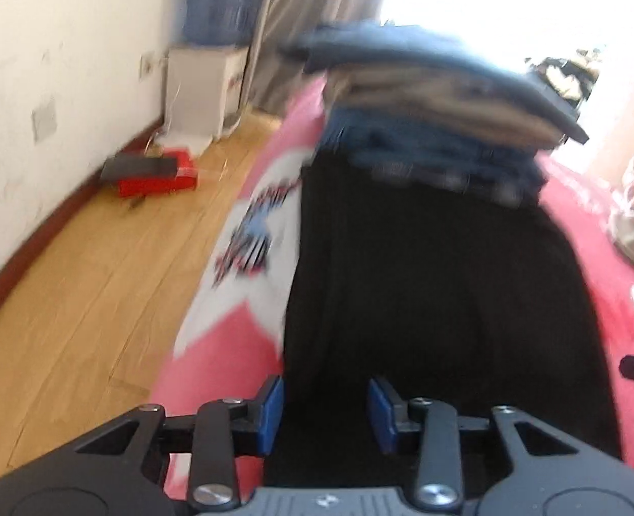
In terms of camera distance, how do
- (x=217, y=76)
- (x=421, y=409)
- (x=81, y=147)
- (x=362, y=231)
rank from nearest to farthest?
(x=421, y=409) → (x=362, y=231) → (x=81, y=147) → (x=217, y=76)

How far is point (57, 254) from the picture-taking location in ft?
2.771

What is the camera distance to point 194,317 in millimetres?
270

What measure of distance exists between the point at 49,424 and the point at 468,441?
2.531 ft

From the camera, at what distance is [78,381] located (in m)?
0.627

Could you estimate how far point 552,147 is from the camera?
314 millimetres

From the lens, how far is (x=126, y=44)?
3.143 feet

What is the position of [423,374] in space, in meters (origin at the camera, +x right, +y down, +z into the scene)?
(0.052, 0.056, 0.174)

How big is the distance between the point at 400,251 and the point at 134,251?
0.879 metres

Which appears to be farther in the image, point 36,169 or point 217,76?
point 217,76

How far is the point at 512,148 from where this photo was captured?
32.5cm

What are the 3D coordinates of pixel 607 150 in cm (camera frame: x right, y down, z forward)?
(138.9, -56.1, 137.6)

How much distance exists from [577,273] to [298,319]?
0.236 m

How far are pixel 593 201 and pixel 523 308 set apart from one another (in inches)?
23.82

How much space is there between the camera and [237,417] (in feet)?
0.302

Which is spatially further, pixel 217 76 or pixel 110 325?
pixel 217 76

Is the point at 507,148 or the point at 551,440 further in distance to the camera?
the point at 507,148

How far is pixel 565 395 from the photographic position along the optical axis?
184mm

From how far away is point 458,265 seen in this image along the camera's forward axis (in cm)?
22.3

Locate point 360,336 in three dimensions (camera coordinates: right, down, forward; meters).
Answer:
(0.021, 0.037, 0.175)

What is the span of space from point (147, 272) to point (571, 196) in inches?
37.72

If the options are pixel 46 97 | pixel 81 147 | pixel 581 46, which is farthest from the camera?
pixel 581 46

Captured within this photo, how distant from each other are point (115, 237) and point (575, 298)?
1032 mm
